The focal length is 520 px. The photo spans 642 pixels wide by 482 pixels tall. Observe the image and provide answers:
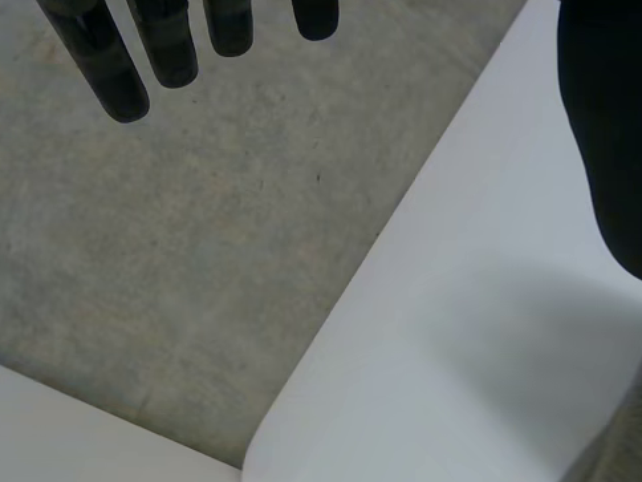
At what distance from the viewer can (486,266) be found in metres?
0.390

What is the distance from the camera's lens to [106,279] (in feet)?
1.910

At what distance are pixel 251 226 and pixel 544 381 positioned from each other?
0.388 meters

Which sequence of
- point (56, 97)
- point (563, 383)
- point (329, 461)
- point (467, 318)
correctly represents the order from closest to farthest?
point (563, 383) < point (467, 318) < point (329, 461) < point (56, 97)

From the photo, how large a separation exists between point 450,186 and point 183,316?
1.094 feet

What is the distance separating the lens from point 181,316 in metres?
0.606

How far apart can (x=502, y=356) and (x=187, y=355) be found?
40.5 cm

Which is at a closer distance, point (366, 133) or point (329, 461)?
point (329, 461)

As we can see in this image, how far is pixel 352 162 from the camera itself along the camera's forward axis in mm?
607

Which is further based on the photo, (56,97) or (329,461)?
(56,97)

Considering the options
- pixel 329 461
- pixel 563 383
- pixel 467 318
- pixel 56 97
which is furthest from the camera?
pixel 56 97

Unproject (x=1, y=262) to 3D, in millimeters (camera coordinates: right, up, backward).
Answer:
(-340, -23, -558)

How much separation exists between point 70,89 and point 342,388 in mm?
408

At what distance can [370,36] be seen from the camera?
581 mm

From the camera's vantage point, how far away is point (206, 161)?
0.576 m

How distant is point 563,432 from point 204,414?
1.567ft

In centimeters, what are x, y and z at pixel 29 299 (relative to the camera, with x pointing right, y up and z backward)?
(-31.7, -6.4, -57.1)

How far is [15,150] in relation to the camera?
0.538 metres

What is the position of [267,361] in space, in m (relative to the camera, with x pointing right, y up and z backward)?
(-0.065, -0.147, -0.638)

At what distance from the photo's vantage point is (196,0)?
1.763 ft

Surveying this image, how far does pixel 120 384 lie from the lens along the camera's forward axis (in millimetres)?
609

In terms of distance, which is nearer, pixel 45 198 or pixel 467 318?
pixel 467 318

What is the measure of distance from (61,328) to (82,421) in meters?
0.105
